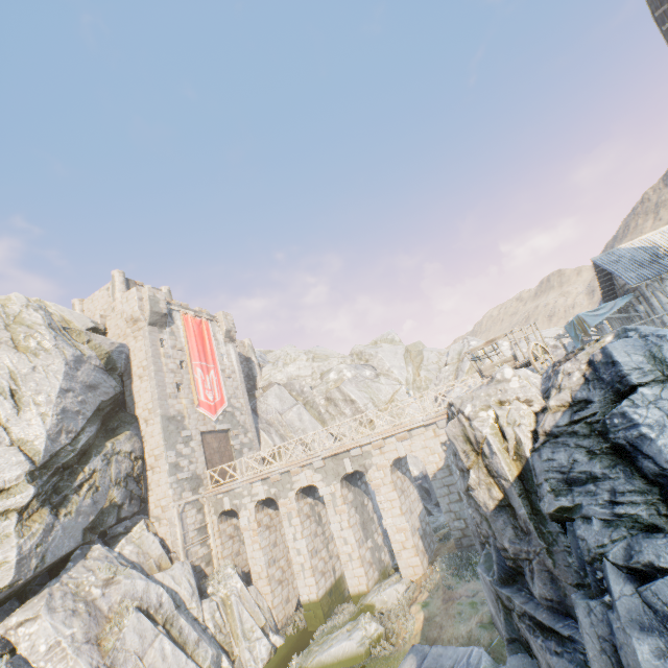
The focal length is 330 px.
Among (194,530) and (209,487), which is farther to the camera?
(209,487)

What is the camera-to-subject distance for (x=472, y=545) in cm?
1520

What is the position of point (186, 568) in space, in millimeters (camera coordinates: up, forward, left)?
(-12551, 17891, 7911)

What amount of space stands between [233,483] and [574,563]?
751 inches

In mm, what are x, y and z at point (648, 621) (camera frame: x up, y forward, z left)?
(-3629, 4215, -3971)

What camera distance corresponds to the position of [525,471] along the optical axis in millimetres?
6816

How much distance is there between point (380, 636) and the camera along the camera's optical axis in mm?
12844

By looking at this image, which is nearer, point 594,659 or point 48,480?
point 594,659

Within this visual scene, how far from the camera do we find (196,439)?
75.9 feet

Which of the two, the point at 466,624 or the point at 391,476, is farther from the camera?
the point at 391,476

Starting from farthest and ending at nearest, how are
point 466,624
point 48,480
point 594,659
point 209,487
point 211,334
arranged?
point 211,334 → point 209,487 → point 48,480 → point 466,624 → point 594,659

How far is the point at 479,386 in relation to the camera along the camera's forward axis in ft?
29.1

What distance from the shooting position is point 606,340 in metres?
6.47

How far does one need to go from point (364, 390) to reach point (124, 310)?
78.6 ft

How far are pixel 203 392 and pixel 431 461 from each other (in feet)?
56.1

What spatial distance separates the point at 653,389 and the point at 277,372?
35.0m

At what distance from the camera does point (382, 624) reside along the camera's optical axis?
1334 centimetres

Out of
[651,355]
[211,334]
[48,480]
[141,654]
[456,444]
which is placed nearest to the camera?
[651,355]

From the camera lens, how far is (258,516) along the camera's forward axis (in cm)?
2039

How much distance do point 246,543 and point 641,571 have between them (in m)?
20.5

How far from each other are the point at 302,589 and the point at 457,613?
31.9ft

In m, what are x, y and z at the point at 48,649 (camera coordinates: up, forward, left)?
(-11.38, 12.04, 10.29)

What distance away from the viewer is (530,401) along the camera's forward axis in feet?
23.5
